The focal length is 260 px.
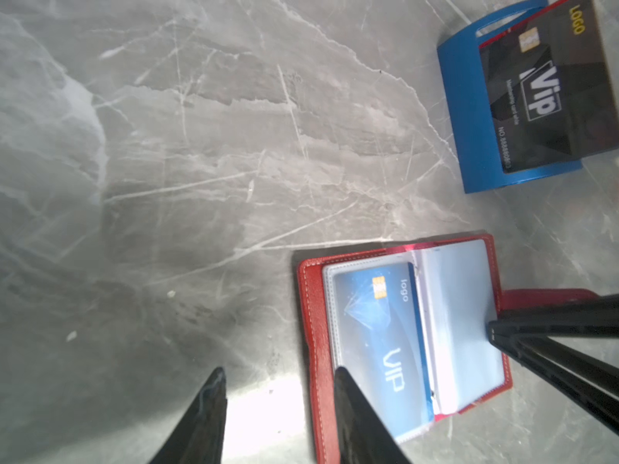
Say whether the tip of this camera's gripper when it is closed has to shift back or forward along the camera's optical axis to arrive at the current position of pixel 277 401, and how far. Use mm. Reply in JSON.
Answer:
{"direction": "forward", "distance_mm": 35}

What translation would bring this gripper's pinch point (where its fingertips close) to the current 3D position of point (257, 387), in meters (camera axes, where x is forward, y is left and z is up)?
(0.031, 0.017, -0.021)

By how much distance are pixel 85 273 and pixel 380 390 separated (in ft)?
0.52

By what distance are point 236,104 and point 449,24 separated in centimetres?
18.9

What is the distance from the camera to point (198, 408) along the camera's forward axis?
70 mm

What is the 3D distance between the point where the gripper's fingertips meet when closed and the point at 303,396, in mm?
51

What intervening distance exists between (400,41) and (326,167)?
111mm

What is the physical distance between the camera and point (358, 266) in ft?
0.50

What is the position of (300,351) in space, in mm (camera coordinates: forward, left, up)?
(137, 6, -59)

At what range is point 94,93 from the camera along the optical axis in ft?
0.35

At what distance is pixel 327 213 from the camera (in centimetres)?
15.1

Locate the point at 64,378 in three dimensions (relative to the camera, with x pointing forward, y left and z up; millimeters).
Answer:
(94, 98, -55)

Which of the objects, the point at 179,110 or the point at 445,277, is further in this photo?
the point at 445,277

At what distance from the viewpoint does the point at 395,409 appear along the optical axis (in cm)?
15.7

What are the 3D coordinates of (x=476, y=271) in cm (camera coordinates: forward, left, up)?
(19.3, -11.5, -2.6)

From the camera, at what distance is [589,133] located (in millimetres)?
167

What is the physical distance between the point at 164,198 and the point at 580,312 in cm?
22.3

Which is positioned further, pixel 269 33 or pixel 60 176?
pixel 269 33

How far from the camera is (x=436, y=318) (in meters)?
0.17

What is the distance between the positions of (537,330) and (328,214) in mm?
143

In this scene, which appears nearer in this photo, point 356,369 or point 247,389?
point 247,389

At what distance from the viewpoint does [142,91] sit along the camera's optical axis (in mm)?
115

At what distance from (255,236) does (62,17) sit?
12.4 centimetres

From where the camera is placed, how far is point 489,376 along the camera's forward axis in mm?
192

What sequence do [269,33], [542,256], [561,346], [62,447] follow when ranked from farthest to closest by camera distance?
[542,256] → [561,346] → [269,33] → [62,447]

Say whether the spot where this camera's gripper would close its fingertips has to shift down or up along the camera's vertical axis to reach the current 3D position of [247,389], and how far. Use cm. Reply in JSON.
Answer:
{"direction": "down", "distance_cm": 2.1}

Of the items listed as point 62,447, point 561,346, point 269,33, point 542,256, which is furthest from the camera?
point 542,256
